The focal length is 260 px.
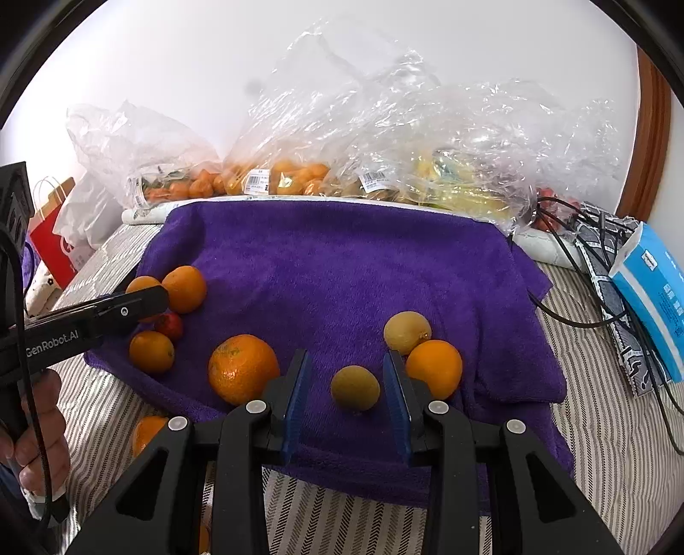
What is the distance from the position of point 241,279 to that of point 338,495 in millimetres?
183

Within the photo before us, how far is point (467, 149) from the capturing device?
0.235 meters

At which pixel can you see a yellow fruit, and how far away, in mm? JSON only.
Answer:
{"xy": [406, 332], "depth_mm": 147}

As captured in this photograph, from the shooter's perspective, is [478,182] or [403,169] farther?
[403,169]

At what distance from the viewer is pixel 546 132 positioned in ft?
0.595

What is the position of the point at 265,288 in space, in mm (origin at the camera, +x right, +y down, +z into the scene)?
(-67, -2, 208)

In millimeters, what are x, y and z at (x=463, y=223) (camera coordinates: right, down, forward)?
(103, -59, 211)

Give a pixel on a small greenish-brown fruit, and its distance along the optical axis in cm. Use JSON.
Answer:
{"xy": [354, 387], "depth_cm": 12.7}

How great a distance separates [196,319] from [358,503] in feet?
0.573

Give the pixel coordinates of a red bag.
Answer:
[51,252]

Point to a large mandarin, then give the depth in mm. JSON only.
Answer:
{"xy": [242, 368], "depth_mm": 124}

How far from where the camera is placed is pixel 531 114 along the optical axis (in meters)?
0.181

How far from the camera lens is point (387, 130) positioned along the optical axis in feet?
0.866

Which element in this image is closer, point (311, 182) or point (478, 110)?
point (478, 110)

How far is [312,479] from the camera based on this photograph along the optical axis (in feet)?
0.341

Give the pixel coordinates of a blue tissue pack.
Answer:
(654,294)

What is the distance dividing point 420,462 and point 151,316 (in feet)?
0.573

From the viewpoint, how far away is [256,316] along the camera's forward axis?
0.188 m

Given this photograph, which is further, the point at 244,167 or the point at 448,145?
the point at 244,167

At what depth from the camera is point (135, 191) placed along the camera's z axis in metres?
0.285

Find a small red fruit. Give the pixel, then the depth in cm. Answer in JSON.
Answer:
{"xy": [169, 326], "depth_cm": 16.3}

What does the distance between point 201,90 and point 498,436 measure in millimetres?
551

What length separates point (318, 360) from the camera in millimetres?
160
